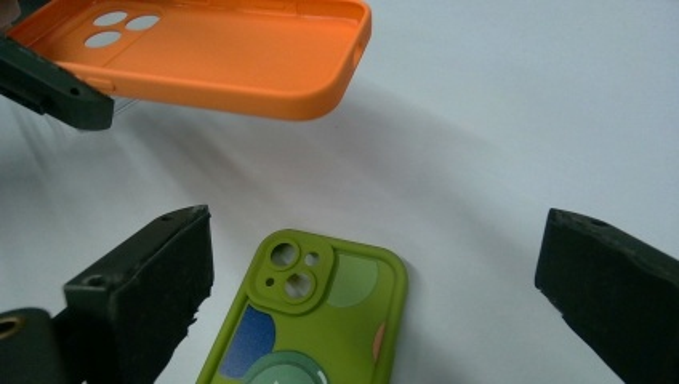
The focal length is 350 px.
**Question:** How far is the spot at pixel (445, 138) beyond the spot at pixel (478, 236) as seen from the camera, in mm? Just the number.
**Answer:** 39

**Question:** Which one is farther, camera-wise: the spot at pixel (340, 176) or the spot at pixel (529, 309)?
**Answer:** spot at pixel (340, 176)

**Question:** How much farther off is the spot at pixel (101, 226) than the green case at (316, 328), in mm? Just the number.
**Answer:** 70

**Question:** Farther one, the spot at pixel (184, 135) or the spot at pixel (300, 327)?
**Answer:** spot at pixel (184, 135)

